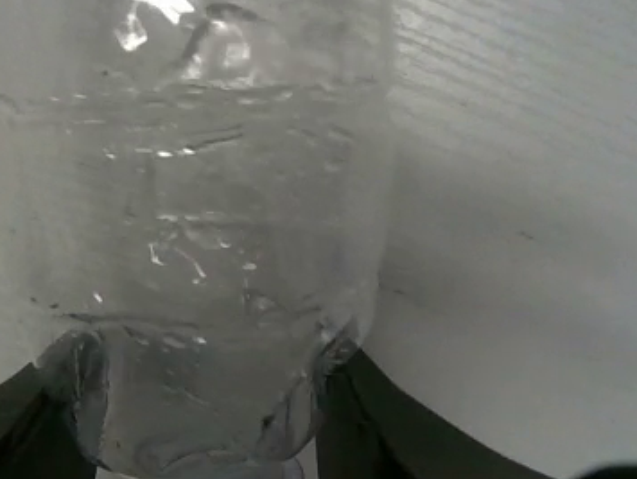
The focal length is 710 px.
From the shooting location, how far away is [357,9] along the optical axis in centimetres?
14.1

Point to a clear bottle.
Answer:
(191, 180)

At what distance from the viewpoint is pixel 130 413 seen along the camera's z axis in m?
0.134

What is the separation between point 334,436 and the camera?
0.109m

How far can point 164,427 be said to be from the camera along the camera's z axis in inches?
5.29

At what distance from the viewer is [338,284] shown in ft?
0.493

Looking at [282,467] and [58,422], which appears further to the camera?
[282,467]

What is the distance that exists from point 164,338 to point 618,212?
96 mm

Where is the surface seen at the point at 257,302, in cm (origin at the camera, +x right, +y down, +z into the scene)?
(-1.3, 1.3, 14.3)

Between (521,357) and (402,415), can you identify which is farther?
(521,357)

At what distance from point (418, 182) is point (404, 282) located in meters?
0.021

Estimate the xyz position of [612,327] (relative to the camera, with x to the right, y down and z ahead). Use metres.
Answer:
(0.062, 0.019, 0.155)

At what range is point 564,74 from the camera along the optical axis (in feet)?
0.474

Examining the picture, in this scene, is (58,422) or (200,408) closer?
(58,422)

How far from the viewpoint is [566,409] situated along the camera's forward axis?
0.520 ft

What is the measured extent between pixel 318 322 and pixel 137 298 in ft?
0.126

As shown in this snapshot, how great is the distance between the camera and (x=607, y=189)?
0.149 metres

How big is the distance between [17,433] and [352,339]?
0.255 ft
